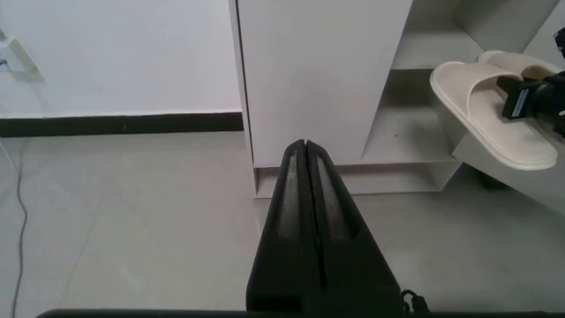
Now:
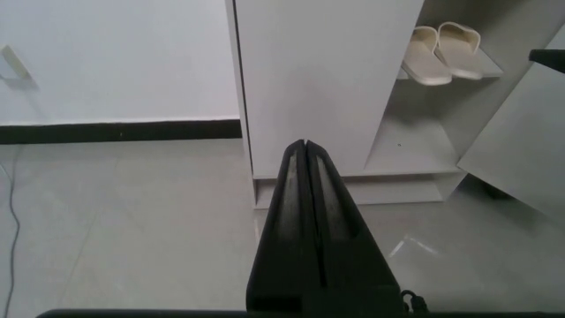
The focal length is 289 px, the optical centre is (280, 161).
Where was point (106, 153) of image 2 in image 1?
[110, 145]
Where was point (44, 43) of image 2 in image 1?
[50, 37]
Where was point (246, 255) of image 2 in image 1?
[247, 243]
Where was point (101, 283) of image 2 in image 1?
[107, 270]
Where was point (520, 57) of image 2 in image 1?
[510, 47]
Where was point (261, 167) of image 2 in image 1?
[261, 156]
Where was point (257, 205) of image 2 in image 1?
[258, 194]
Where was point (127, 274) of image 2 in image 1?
[132, 261]
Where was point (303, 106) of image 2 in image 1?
[301, 94]
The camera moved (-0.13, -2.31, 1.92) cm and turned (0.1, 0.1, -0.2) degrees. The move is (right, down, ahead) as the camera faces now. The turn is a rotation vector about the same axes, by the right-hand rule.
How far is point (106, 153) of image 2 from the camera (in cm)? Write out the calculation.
Same point in image 1: (110, 145)
Lens distortion: small
With the camera's turn undone = (110, 145) rotated by (-0.1, -0.1, 0.2) degrees = (109, 145)
Parallax in y = 145 - 153 = -8 px, too small to triangulate
Estimated depth ≈ 83.5 cm
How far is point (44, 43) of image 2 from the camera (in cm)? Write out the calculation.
Same point in image 1: (50, 37)
Lens distortion: small
With the camera's turn undone = (50, 37) rotated by (-0.1, -0.1, 0.2) degrees = (50, 37)
Parallax in x = 50 - 44 = 6 px, too small to triangulate
Estimated depth ≈ 64.5 cm
